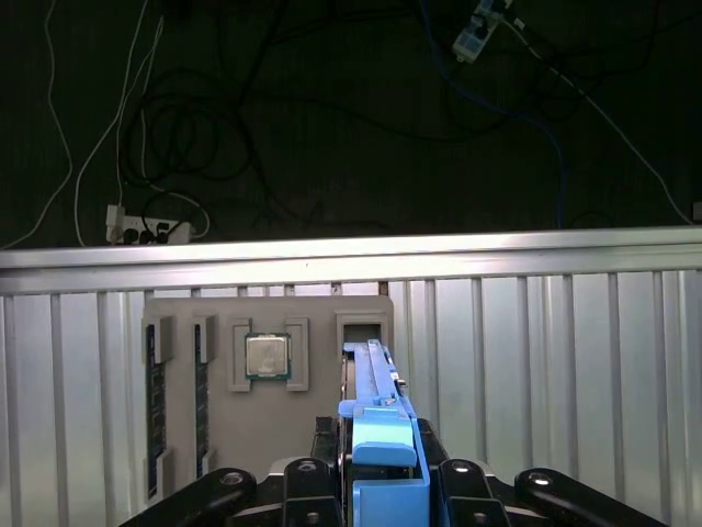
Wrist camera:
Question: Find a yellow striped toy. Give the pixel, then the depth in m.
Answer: Not in this picture

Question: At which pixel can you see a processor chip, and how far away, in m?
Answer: 265,356, 0.349 m

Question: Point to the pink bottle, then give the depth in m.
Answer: Not visible

